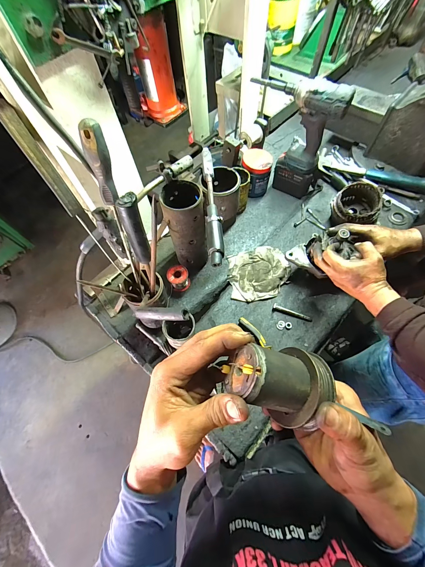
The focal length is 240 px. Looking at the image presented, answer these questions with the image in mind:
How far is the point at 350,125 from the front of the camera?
0.808 metres

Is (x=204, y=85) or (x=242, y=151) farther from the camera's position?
(x=204, y=85)

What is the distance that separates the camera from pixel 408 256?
1628 mm

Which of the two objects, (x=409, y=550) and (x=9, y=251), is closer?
(x=409, y=550)

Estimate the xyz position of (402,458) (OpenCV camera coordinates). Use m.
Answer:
(0.871, 0.799, 1.093)

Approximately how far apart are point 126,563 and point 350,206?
0.855 meters

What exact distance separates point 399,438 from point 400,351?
1065mm

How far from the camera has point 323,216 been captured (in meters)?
0.758

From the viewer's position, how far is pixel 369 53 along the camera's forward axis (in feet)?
3.984

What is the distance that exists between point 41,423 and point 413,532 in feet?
5.460

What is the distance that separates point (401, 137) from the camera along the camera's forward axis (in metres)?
0.720

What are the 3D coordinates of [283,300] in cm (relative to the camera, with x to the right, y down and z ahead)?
(19.1, 4.7, 64.3)

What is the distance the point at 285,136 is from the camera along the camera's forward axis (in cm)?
94.0

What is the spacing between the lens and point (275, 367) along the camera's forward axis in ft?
0.658

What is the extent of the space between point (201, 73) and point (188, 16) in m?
0.191

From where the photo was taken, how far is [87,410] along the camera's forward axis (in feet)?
4.292

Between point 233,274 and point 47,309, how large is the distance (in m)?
1.543

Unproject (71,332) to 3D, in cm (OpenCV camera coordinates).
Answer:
(-90.3, 31.4, 152.9)

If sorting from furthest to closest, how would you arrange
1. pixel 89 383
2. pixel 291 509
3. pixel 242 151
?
pixel 89 383, pixel 242 151, pixel 291 509

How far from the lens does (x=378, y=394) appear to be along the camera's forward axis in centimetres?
61.8

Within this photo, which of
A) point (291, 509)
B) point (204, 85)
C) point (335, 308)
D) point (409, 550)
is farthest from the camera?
point (204, 85)

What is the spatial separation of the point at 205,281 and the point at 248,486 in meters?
0.444

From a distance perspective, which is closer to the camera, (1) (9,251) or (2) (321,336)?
(2) (321,336)
